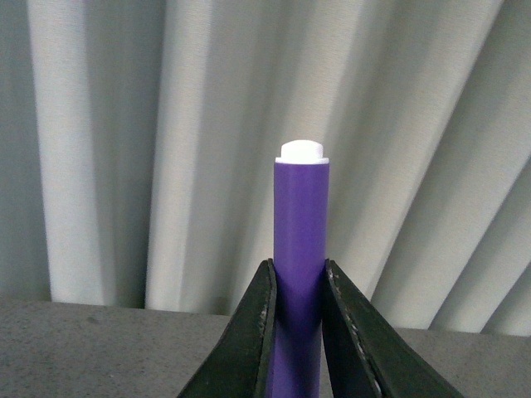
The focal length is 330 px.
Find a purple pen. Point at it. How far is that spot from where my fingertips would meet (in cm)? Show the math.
Where the fingertips would meet: pixel (294, 273), depth ~ 10.2 cm
Purple pen: pixel (301, 166), depth ~ 8.5 cm
Ahead = object depth - fingertip depth = 8.5 - 10.2 = -1.7 cm
Right of the fingertips ~ 0.0 cm
Down from the fingertips ~ -3.1 cm
Distance = sqrt(ahead**2 + right**2 + down**2) = sqrt((-1.7)**2 + 0.0**2 + (-3.1)**2) = 3.5 cm
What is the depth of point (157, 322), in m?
0.428
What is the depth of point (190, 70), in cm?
31.2
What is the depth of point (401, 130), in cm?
37.8
